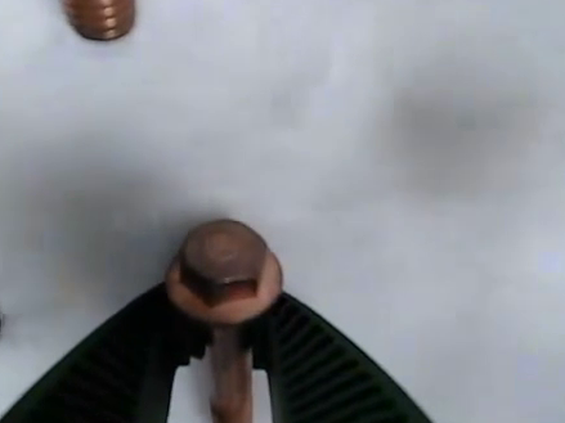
### For this image, determine the depth of the bolt at (222, 273). (Unit: cm)
10.9 cm

### What distance separates point (376, 293) from the camera in cm?
13.0 cm

### Where along the depth axis is the white cloth at (456, 71), counting from the camera in cm?
9.9 cm

### What's the depth to point (192, 194) in cm?
11.2 cm

### point (237, 370) further than 8.9 cm from cam
Reply YES or NO.
YES

### Please report the distance between the lens and point (185, 205). (Unit: cm)
11.3 cm

